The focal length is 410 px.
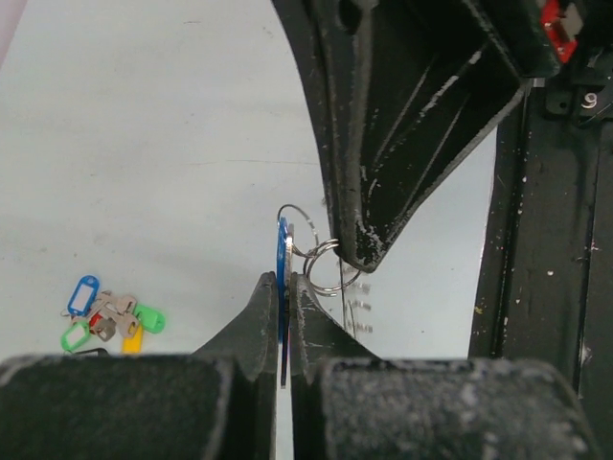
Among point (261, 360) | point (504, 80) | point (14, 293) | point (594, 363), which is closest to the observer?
point (261, 360)

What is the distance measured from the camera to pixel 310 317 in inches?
3.91

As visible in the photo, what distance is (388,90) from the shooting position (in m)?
0.123

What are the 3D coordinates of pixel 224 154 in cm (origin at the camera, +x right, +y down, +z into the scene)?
(-9.7, -8.8, 48.2)

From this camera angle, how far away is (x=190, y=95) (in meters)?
0.514

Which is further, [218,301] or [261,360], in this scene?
[218,301]

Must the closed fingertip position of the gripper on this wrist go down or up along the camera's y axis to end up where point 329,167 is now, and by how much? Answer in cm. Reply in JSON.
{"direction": "up", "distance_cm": 3.9}

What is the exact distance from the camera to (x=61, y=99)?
56.3 cm

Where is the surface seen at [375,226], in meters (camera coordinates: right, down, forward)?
(0.023, -0.001, 0.137)

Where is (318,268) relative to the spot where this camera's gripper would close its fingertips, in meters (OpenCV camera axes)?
(0.019, 0.021, 0.275)

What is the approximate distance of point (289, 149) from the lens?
0.464m

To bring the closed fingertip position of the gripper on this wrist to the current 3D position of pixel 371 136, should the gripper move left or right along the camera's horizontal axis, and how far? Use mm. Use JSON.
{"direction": "right", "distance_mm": 26}

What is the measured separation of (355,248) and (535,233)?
1.037ft

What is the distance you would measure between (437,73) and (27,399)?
13.2 cm

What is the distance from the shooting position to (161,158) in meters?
0.500

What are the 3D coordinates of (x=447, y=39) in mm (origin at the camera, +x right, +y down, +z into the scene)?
(43, -57, 125)

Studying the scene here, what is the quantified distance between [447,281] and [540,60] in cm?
29.6

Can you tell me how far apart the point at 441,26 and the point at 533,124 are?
13.48 inches

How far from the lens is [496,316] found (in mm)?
381

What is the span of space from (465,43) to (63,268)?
0.516m

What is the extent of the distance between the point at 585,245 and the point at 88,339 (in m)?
0.516

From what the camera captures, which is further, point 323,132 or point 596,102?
point 596,102

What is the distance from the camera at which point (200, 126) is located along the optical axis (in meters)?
0.499

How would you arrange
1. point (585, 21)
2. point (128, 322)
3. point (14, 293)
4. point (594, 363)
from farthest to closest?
point (14, 293) → point (128, 322) → point (585, 21) → point (594, 363)

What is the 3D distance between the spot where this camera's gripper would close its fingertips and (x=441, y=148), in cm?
7.1

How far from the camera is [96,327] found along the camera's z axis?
0.458 meters
